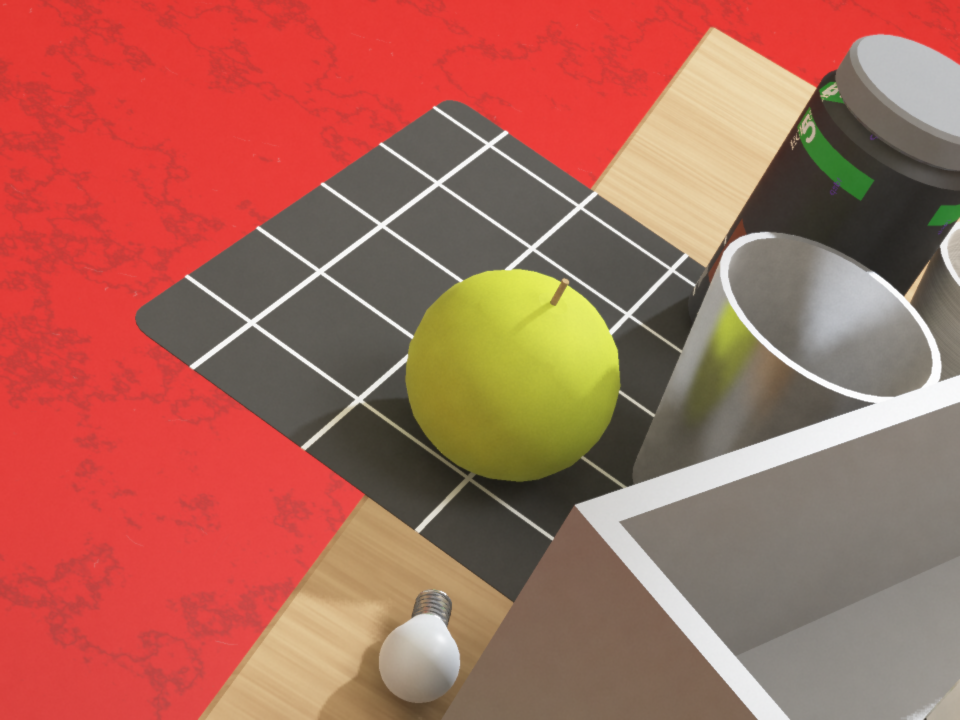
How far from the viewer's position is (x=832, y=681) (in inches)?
27.57

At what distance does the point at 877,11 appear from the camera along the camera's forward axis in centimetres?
296.9

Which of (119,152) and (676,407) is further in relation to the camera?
(119,152)

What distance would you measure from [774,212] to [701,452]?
0.125m

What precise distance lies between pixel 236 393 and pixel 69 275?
1167mm

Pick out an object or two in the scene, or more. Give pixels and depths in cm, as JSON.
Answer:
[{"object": "cup", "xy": [806, 325], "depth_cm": 74.0}]

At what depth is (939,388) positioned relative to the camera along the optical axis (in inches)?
25.20

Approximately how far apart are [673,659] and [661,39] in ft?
7.149

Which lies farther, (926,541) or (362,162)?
(362,162)

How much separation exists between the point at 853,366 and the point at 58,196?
128.5 cm

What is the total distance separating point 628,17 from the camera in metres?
2.634

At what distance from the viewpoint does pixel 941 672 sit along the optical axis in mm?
728

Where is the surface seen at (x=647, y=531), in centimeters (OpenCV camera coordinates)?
(4.5, 4.6, 54.7)

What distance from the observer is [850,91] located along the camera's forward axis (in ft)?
2.460

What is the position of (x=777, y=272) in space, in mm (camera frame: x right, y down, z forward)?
(107, -31, 728)

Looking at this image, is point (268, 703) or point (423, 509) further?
point (423, 509)

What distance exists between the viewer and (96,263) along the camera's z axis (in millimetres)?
1845

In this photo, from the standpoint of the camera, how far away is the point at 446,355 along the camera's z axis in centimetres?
67.3
